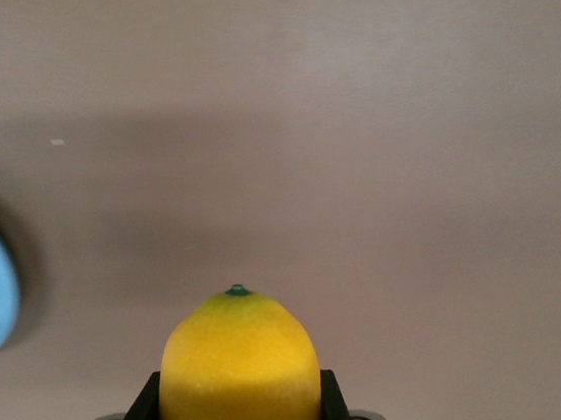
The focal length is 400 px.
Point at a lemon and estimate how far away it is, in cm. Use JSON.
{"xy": [240, 377], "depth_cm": 12.4}
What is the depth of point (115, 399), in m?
0.436
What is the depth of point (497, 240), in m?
0.371
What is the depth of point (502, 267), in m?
0.381
